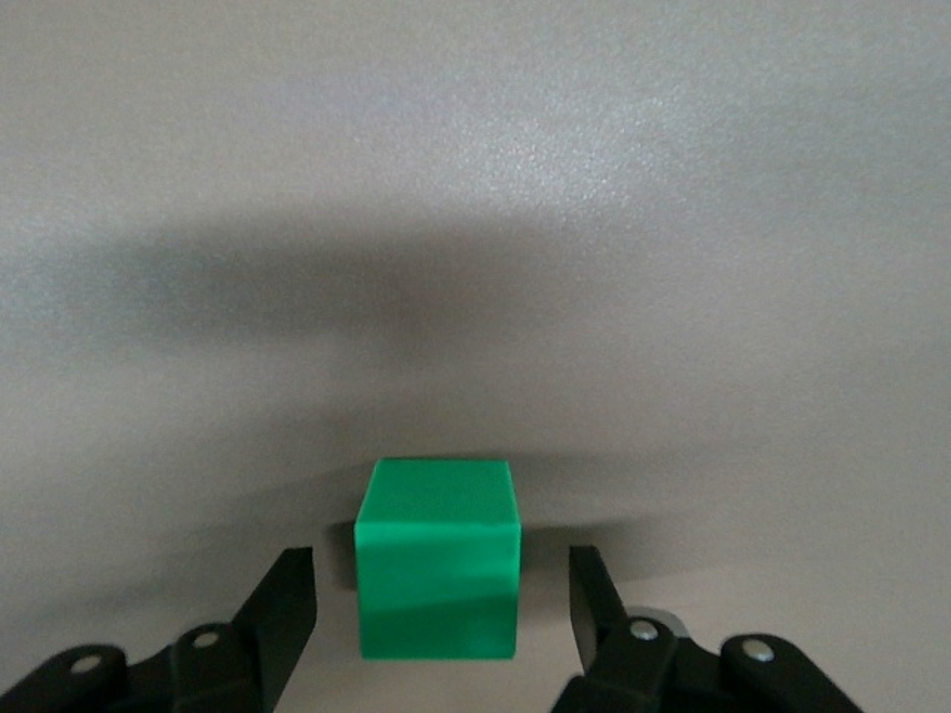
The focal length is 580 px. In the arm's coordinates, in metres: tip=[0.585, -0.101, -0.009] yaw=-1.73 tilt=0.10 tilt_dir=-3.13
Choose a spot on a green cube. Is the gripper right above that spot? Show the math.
Green cube: pixel (437, 534)
Where the gripper would land: (441, 568)
Gap right in the picture ≈ 0.002 m
Gap up in the picture ≈ 0.032 m
Picture right, in the arm's axes = (cos(yaw), sin(yaw)) = (cos(-1.73), sin(-1.73)) = (-0.159, -0.987)
Picture up, in the arm's axes = (-sin(yaw), cos(yaw)) = (0.987, -0.159)
Move = gap right × picture right + gap up × picture up = 0.002 × (-0.159, -0.987) + 0.032 × (0.987, -0.159) = (0.031, -0.007) m
New position = tip + move = (0.585, -0.101) + (0.031, -0.007) = (0.616, -0.108) m
Length of the move = √(0.031² + (-0.007)²) = 0.032 m
Lined up (within 0.02 m)? 0.032 ≥ 0.02, so no
